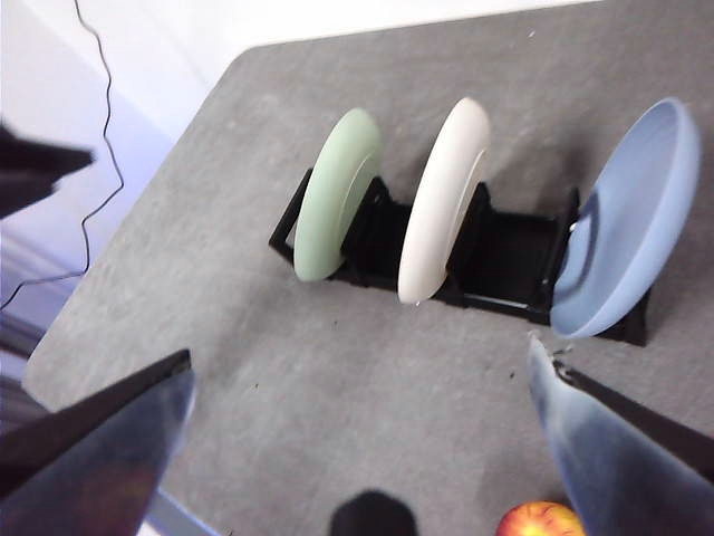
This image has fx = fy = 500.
How much more forward travel do the fingers need to be level with the pale green plate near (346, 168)? No need to be exact. Use a full sentence. To be level with the pale green plate, the gripper must still advance 368 mm.
How much more forward travel do the fingers need to be level with the apple? No need to be exact. Use a full sentence. To be level with the apple, the gripper must still advance 150 mm.
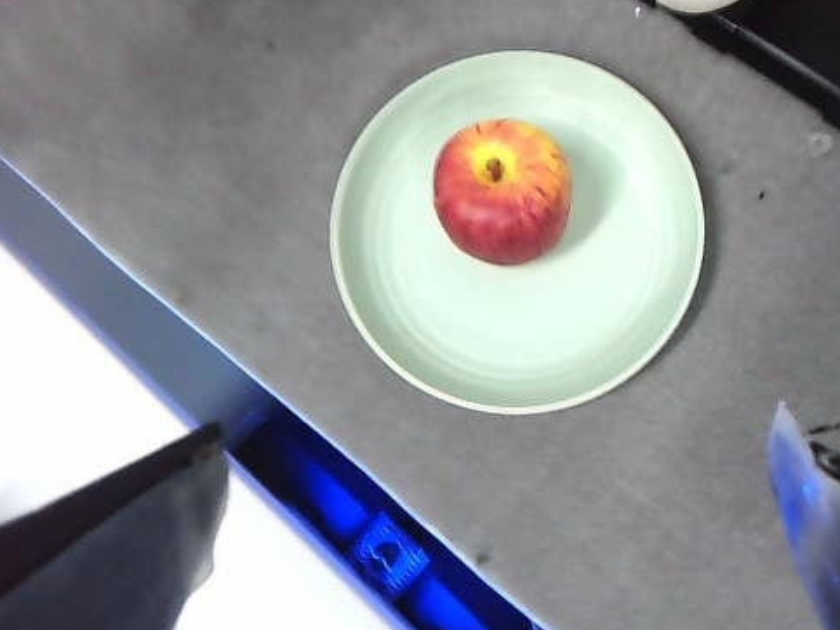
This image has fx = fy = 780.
How much more forward travel do the fingers need to be level with the apple? No need to be exact. Use a full sentence. To be level with the apple, the gripper must still advance 259 mm.
How much more forward travel do the fingers need to be level with the green plate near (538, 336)? No need to be exact. Use a full sentence. To be level with the green plate, the gripper must still advance 272 mm.
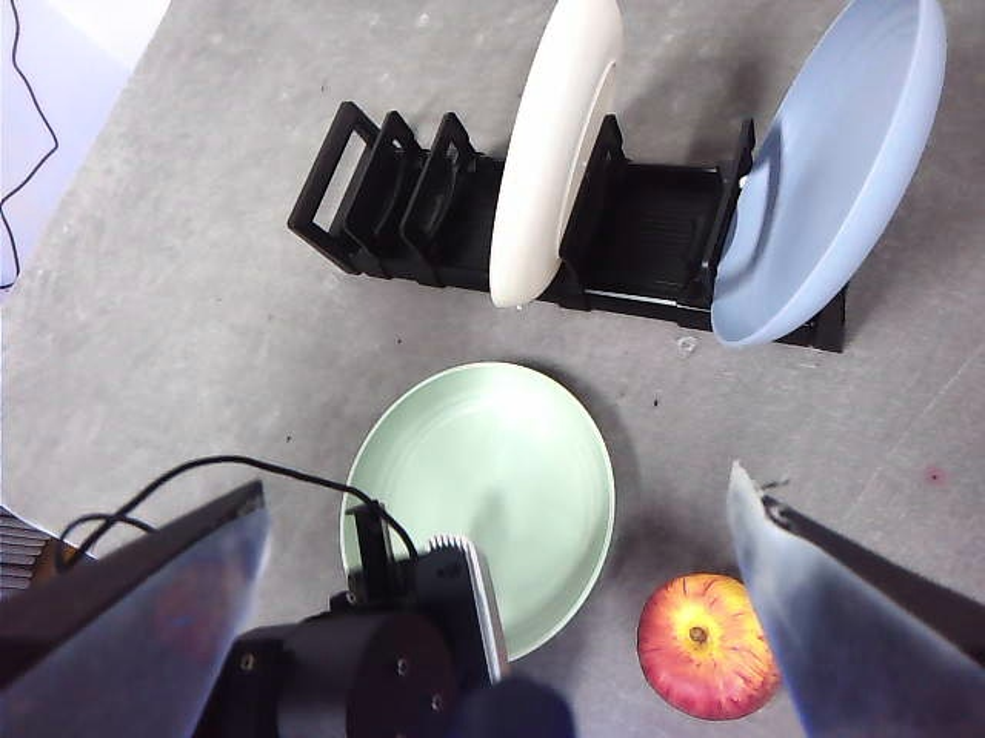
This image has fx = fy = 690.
How much more forward travel do the fingers need to be level with the green plate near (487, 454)? No need to be exact. Use a full sentence. To be level with the green plate, the gripper must still advance 321 mm.
How much more forward travel do the fingers need to be level with the apple? No need to be exact. Use a full sentence. To be level with the apple, the gripper must still advance 152 mm.
